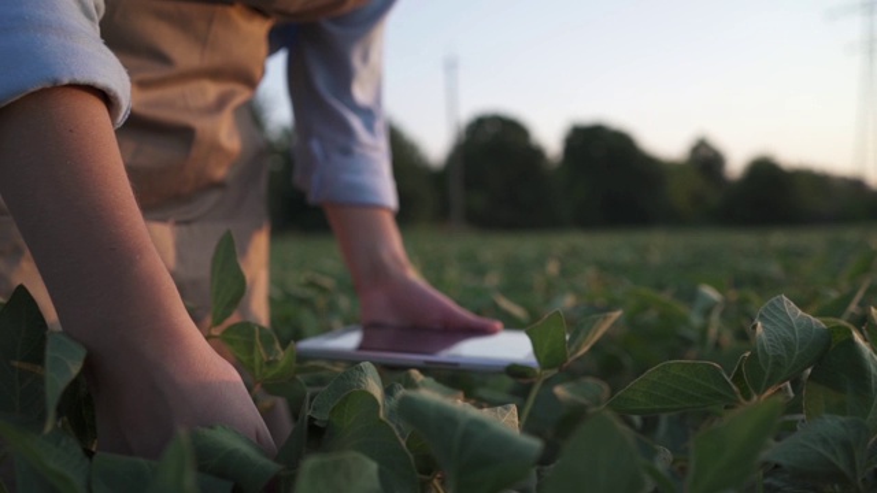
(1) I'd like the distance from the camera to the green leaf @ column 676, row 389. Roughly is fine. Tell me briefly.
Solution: Around 1.0 m.
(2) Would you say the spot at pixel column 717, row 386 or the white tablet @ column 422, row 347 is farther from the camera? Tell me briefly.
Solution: That's the white tablet @ column 422, row 347.
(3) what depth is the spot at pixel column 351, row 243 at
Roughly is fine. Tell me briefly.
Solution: I'd estimate 1.7 m.
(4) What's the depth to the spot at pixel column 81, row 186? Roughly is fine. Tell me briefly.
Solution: Estimated at 1.0 m.
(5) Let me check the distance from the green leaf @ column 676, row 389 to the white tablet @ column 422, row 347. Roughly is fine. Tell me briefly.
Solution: Straight line: 0.5 m.
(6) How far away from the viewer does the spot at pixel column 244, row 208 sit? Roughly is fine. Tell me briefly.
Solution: Roughly 1.6 m from the viewpoint.
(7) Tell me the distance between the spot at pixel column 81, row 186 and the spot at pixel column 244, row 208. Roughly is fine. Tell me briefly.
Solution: About 0.6 m apart.
